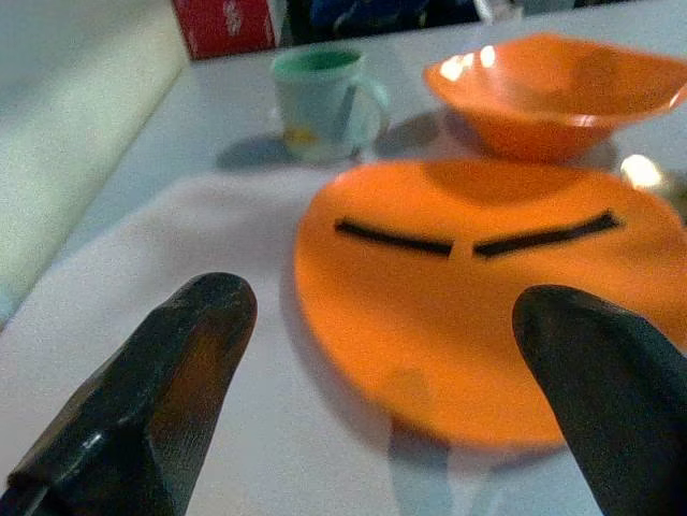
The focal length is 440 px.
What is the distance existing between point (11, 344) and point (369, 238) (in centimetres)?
22.9

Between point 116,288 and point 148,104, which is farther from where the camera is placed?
point 148,104

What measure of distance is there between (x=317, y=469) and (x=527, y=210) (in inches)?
8.53

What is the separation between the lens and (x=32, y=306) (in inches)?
11.33

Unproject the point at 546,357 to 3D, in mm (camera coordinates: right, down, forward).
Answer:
(41, 21, 90)

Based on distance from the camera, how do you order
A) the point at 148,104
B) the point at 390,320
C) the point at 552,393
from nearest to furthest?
the point at 552,393 → the point at 390,320 → the point at 148,104

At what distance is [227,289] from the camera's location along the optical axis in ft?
0.293

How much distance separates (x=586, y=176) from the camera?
0.305 metres

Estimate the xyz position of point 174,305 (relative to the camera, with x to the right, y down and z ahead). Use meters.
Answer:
(-0.031, 0.009, 0.078)

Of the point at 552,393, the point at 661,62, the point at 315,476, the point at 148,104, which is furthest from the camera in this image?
the point at 148,104

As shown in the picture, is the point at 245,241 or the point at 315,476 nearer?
the point at 315,476

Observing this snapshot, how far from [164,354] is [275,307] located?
191 mm

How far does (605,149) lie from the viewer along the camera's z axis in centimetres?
35.5

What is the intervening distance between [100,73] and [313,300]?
355 millimetres

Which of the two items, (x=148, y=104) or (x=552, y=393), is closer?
(x=552, y=393)

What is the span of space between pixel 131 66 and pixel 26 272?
0.306m

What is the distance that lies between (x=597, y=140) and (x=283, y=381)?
273mm

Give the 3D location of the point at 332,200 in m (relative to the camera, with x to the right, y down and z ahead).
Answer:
(-0.011, -0.042, 0.320)

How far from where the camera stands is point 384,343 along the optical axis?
22.0 centimetres

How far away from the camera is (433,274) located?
262 millimetres

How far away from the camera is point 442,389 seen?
0.197m

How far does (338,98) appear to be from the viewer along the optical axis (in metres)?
0.345

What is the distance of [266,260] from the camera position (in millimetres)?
291
